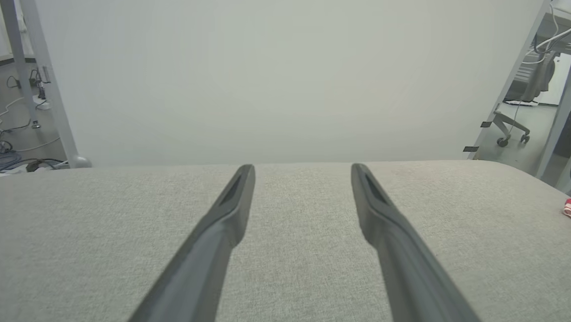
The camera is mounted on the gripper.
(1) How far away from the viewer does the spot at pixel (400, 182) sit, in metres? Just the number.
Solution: 0.410
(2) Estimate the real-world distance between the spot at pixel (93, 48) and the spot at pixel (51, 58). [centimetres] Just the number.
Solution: 8.9
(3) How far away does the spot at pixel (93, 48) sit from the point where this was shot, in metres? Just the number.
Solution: 0.485
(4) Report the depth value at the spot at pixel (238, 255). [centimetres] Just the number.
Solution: 24.9
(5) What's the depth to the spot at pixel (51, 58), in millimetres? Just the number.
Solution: 481
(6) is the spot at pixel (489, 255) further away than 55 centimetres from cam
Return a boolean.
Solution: false
